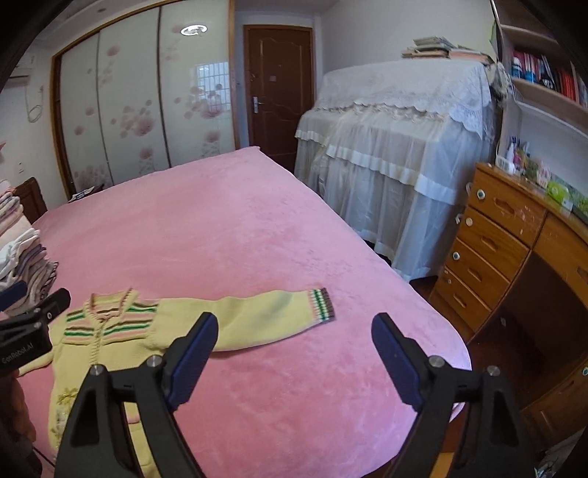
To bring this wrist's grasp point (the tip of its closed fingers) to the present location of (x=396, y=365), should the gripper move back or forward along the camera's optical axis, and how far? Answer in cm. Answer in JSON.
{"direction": "back", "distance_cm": 5.0}

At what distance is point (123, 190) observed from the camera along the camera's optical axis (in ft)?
3.551

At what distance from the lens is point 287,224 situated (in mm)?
580

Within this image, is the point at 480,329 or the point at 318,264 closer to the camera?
the point at 318,264

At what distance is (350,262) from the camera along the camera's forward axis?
453mm

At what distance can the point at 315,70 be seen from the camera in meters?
2.199

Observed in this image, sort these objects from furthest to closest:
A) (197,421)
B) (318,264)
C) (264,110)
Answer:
(264,110) > (318,264) > (197,421)

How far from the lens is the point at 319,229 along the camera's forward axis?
562mm

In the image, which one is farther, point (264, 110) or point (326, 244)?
point (264, 110)

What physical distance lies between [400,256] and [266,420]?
97.4 cm

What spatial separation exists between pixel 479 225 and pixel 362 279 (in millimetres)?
653

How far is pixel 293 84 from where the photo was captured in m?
2.321

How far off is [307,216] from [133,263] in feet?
1.600

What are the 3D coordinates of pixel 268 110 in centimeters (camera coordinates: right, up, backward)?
(-34.0, 181.6, -244.0)

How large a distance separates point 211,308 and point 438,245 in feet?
3.441

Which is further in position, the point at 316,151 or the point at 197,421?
the point at 316,151

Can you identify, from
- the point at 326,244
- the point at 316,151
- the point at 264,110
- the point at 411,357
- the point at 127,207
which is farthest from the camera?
the point at 264,110

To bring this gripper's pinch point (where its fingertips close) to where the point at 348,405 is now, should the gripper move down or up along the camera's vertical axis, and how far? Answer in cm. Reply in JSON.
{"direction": "down", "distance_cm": 15.2}

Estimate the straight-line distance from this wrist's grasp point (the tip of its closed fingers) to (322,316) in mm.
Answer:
220

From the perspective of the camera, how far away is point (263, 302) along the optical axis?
0.363 metres

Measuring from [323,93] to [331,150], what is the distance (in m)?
0.764

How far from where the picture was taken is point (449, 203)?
79.9 centimetres

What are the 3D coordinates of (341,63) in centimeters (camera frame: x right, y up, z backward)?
(51.9, 213.8, -183.9)

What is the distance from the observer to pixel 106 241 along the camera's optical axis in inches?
22.99

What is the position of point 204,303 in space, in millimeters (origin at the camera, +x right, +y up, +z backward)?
(-162, -90, -371)

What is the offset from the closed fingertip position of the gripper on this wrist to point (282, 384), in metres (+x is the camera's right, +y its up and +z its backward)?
(-0.018, -0.136, -0.133)

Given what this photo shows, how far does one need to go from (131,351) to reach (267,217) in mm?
472
